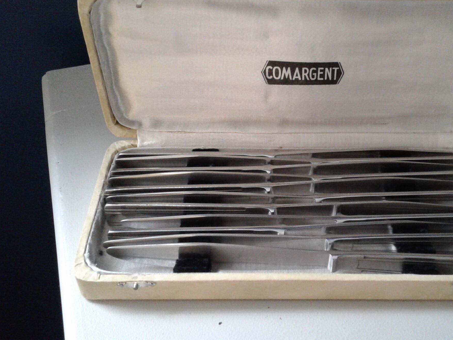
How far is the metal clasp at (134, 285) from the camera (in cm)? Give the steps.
Edges: (117, 285), (155, 284)
True size ≈ 2.2 cm
Size in the image = √((155 − 117)² + (285 − 284)²) = 38 px
Focal length ≈ 550 px
Depth = focal length × true size ÷ size in the image = 550 × 2.2 ÷ 38 = 31.8 cm
